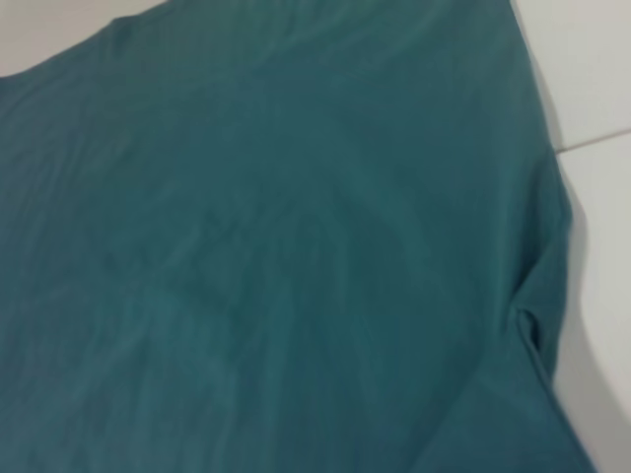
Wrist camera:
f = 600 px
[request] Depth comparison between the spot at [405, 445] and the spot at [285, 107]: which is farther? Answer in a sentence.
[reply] The spot at [285, 107] is further away.
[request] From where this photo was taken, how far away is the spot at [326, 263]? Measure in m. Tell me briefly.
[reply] Roughly 0.311 m.
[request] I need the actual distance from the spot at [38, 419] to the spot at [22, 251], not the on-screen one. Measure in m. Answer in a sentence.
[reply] I get 0.154 m.
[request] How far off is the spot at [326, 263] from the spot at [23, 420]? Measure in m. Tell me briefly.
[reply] Around 0.199 m.
